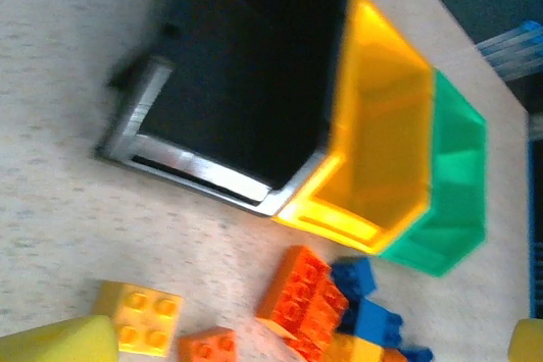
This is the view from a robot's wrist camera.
Cutting away the image from the bottom up, is the yellow square brick near 352,358 gone before the blue lego near 352,274?
yes
Which way, left or right in the camera's view, would the yellow square brick near 352,358 move if kicked on the side turned away from the orange lego near 207,353?
left
First claim: the yellow lego near 144,314 is closer to the camera than the yellow square brick near 352,358. Second claim: the yellow square brick near 352,358 is closer to the camera than the yellow lego near 144,314. Which should be accepted, the second claim or the first claim?
the first claim
Suppose the image were accidentally flipped horizontally. Would the blue lego near 352,274 then show up to the left or right of the orange lego near 207,353?
left
Which way would a fan aimed from the yellow lego near 144,314 at the blue lego near 352,274 push the air, right or left as seen by the camera?
right
